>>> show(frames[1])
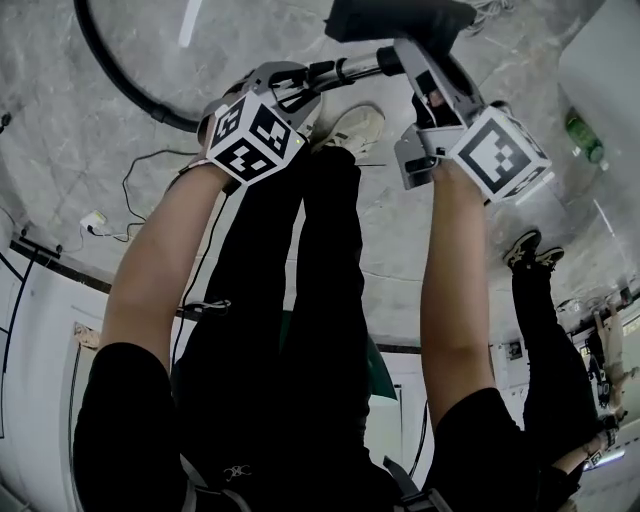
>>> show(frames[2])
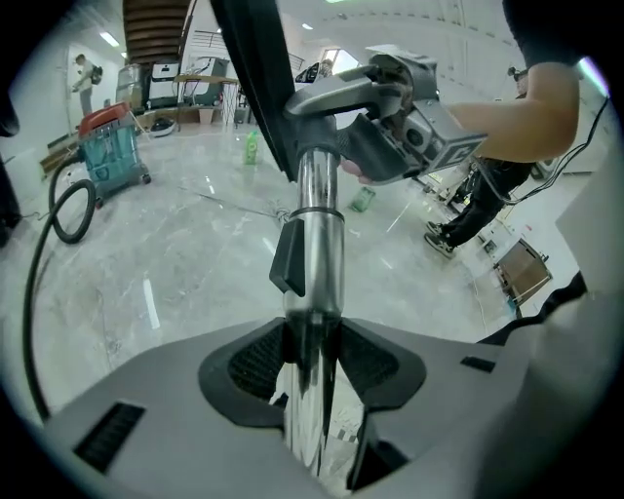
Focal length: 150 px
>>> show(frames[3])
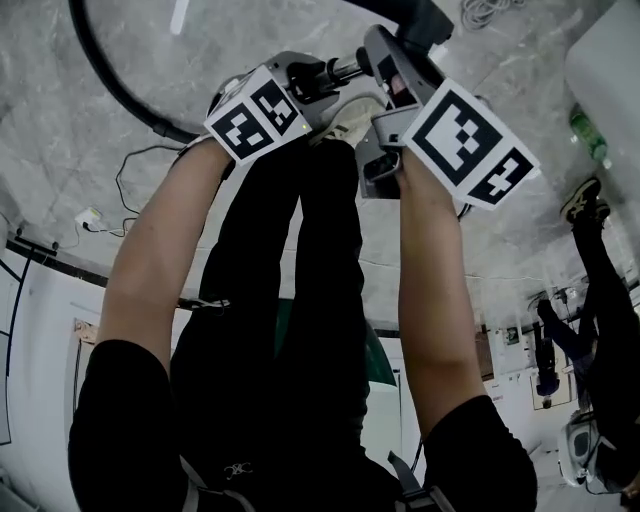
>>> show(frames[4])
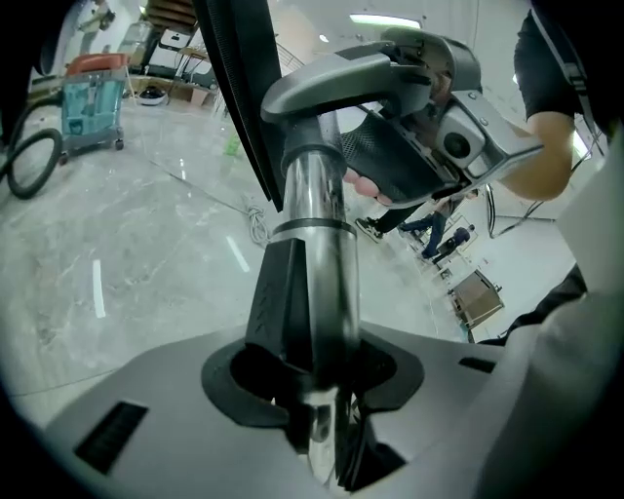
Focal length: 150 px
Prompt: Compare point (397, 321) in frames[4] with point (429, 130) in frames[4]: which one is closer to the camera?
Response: Point (429, 130) in frames[4].

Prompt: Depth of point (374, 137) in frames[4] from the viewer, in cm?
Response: 10.6cm.

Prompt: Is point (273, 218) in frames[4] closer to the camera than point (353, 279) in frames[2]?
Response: No.

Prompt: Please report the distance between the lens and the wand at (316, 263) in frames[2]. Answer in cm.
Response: 9.0cm.

